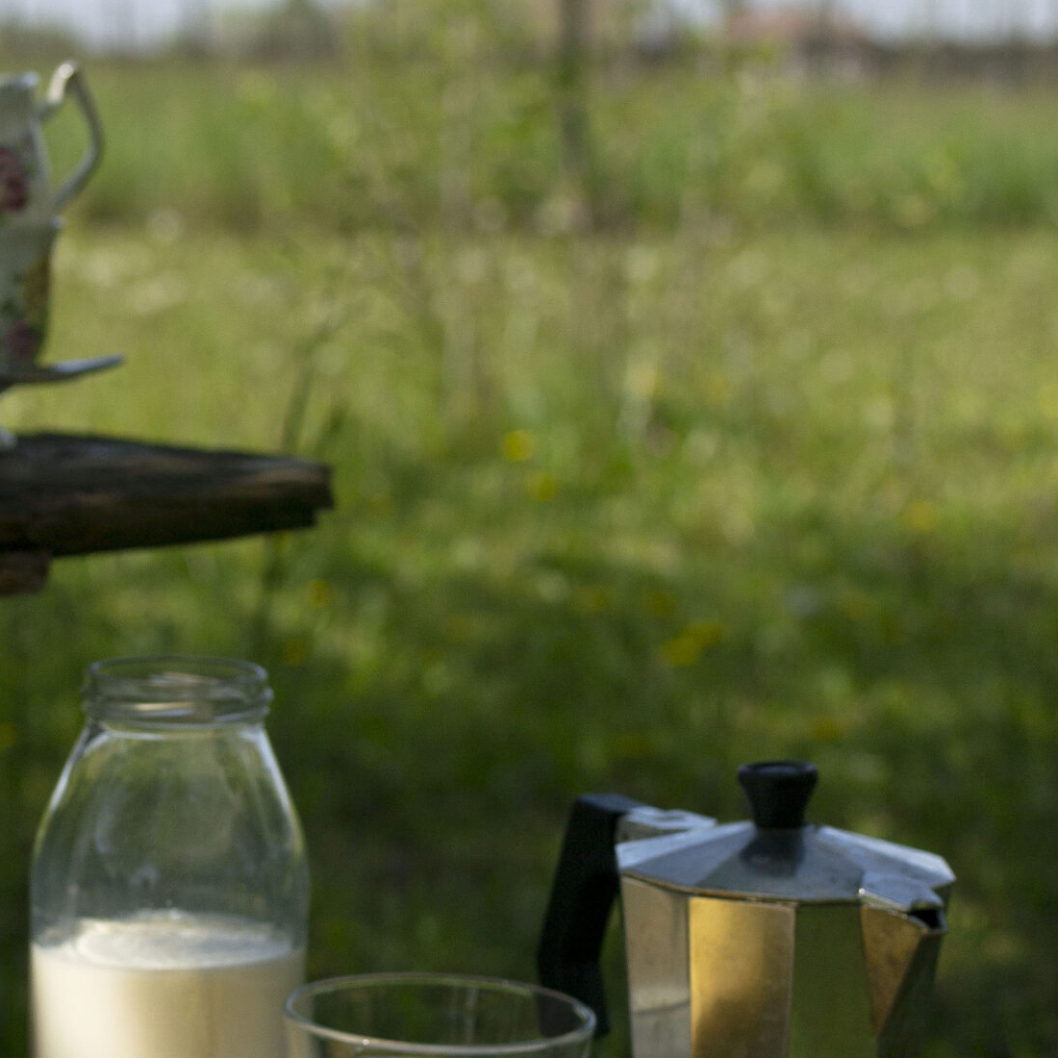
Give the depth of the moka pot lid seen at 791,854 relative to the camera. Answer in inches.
42.2

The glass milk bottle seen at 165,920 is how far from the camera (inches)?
46.1

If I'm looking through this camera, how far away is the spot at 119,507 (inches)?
47.6

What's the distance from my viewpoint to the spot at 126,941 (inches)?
45.6

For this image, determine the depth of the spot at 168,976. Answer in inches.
44.7

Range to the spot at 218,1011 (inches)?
45.1

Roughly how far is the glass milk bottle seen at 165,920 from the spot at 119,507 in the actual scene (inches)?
5.4

